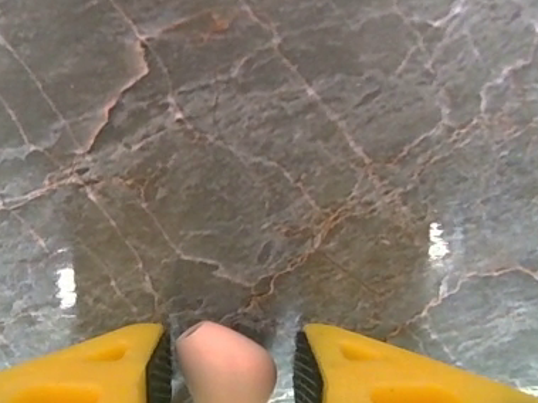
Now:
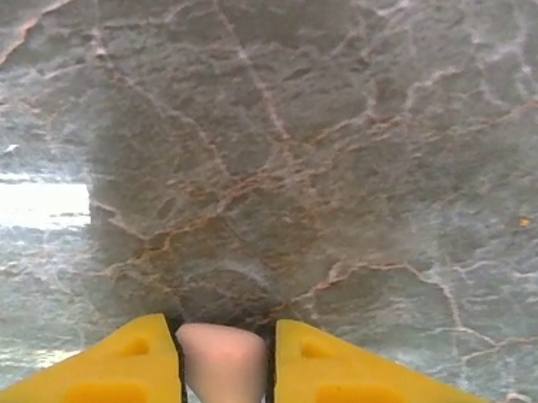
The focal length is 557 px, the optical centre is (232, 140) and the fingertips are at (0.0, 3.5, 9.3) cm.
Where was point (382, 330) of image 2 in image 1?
[507, 339]
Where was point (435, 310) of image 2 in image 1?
out of view
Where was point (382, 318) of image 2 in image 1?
[505, 326]
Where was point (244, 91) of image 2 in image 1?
[319, 125]
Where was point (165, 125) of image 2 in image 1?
[250, 173]
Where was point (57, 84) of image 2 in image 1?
[144, 154]
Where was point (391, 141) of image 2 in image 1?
[473, 145]
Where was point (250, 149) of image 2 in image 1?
[335, 180]
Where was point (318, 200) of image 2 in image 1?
[413, 217]
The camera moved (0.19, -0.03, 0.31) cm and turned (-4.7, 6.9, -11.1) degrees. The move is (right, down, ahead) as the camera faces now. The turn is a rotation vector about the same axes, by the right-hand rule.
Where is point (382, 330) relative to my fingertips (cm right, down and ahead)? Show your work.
Same point in image 1: (507, 339)
Lens distortion: small, but there's too little parallax to triangulate reliably
Estimated depth ≈ 9.3 cm
Right of the camera = (x - centre x) × depth / focal length = (382 - 232) × 9.3 / 557 = 2.5 cm
Down from the camera = (y - centre y) × depth / focal length = (330 - 140) × 9.3 / 557 = 3.2 cm
Offset = (right, down, depth) - fingertips = (2.5, 3.2, 9.3) - (0.0, 3.5, 9.3) = (2.5, -0.3, 0.0) cm
Between the fingers? maybe
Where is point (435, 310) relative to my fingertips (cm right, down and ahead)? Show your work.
Same point in image 1: out of view, so can't triangulate
Estimated depth ≈ 9.1 cm
Right of the camera = (x - centre x) × depth / focal length = (435 - 232) × 9.1 / 557 = 3.3 cm
Down from the camera = (y - centre y) × depth / focal length = (310 - 140) × 9.1 / 557 = 2.8 cm
Offset = (right, down, depth) - fingertips = (3.3, 2.8, 9.1) - (0.0, 3.5, 9.3) = (3.3, -0.7, -0.2) cm
Between the fingers? maybe
